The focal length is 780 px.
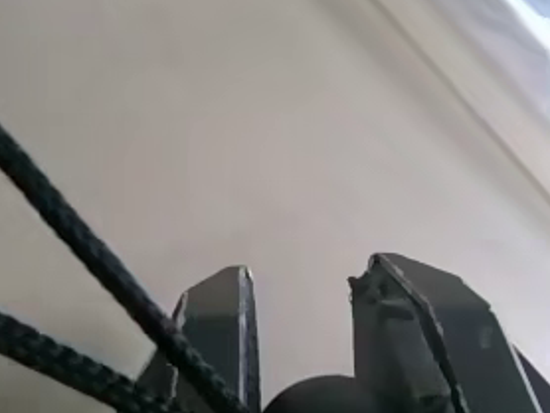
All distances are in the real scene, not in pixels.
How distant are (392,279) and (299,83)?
80 mm

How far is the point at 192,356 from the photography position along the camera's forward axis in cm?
6.8

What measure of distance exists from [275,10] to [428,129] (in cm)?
4.2

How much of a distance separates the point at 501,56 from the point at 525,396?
14.0 centimetres

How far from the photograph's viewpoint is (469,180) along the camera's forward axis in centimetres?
17.3

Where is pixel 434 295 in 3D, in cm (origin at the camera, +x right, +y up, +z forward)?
(1.6, -0.9, 8.2)

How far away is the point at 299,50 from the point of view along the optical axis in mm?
165

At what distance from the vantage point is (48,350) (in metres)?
0.059

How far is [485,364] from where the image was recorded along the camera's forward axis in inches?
2.83

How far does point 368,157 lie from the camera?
15.8cm

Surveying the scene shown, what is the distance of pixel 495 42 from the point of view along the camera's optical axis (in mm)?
195

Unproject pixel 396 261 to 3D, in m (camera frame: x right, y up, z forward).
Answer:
(0.014, -0.006, 0.089)

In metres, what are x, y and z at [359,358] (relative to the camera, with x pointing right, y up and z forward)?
(0.009, -0.016, 0.082)

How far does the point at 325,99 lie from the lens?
0.526 ft

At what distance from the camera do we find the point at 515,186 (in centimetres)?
18.0
